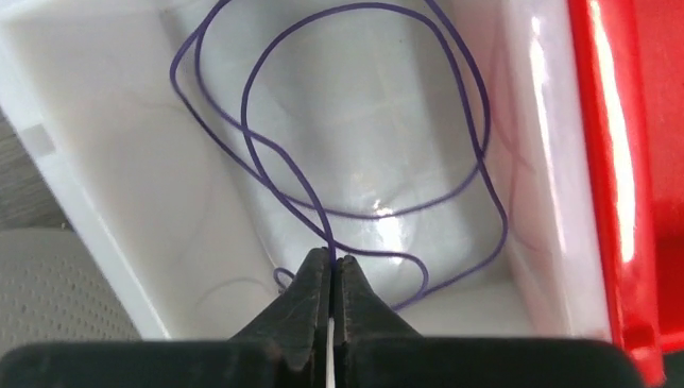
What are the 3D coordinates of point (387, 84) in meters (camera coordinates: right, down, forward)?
(0.016, -0.039, 0.167)

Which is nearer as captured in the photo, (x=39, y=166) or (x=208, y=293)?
(x=39, y=166)

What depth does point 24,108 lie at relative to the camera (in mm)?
103

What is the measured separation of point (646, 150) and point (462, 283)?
0.370ft

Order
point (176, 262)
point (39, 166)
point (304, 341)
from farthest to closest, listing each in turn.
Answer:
1. point (176, 262)
2. point (39, 166)
3. point (304, 341)

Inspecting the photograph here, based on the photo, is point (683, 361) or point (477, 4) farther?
point (683, 361)

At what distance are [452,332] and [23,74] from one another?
16.4cm

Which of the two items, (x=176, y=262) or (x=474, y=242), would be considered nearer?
(x=176, y=262)

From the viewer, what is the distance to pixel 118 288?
0.395ft

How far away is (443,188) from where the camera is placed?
0.180 m

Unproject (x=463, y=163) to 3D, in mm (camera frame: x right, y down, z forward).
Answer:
(46, -12, 175)

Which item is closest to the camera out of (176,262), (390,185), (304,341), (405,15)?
(304,341)

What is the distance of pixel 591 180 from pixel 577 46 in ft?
0.093

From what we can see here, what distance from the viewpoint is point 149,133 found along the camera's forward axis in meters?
0.137

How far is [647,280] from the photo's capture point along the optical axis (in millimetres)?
104

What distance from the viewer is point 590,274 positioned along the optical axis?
106mm

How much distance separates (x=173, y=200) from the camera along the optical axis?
0.140m

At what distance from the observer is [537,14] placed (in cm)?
8.6

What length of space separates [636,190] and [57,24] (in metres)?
0.133

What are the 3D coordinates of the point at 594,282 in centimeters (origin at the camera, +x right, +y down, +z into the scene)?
(5.9, 2.1, 10.7)

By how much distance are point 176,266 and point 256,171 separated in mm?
60

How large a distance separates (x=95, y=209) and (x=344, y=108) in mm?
93

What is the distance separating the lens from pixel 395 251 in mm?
192
